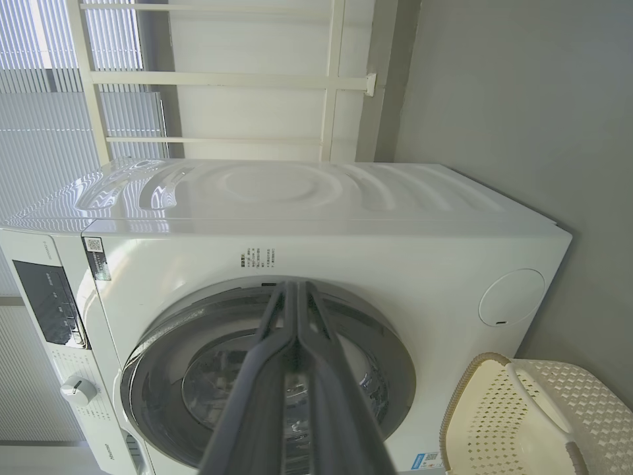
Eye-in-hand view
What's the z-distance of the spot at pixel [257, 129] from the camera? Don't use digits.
one thousand one hundred fifteen millimetres
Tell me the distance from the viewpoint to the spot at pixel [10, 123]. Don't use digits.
one thousand fifty-nine millimetres
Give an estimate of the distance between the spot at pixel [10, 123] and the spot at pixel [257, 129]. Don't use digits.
nine hundred twenty-five millimetres
